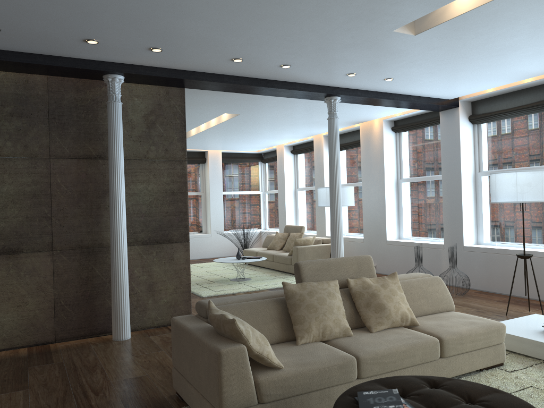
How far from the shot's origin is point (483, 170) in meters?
7.58

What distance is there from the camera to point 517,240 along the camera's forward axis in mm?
7053

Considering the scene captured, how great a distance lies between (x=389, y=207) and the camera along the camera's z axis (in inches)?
360

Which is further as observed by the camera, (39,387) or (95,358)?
(95,358)

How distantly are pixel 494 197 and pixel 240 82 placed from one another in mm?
3355

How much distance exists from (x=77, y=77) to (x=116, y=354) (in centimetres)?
299

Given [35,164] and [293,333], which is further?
[35,164]

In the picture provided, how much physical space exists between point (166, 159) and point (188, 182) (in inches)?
300

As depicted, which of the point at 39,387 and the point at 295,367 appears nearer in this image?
the point at 295,367

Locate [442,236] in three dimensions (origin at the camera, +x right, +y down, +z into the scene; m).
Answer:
(3.01, 0.58, 8.30)

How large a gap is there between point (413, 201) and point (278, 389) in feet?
21.9

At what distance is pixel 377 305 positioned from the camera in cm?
381

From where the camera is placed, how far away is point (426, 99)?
7.18 metres

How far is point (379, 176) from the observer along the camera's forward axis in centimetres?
922

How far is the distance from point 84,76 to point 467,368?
186 inches

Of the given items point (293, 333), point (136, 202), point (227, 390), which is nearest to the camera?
point (227, 390)

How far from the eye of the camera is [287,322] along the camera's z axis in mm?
3577

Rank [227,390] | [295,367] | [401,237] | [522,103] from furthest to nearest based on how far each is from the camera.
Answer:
1. [401,237]
2. [522,103]
3. [295,367]
4. [227,390]

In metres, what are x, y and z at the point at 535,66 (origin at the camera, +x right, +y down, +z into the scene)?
(3.20, -1.66, 5.71)

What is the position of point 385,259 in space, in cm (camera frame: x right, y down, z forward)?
(220, 108, 914)

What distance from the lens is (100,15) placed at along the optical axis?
150 inches

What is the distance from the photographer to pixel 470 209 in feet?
25.0

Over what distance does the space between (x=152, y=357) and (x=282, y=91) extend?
11.8 feet
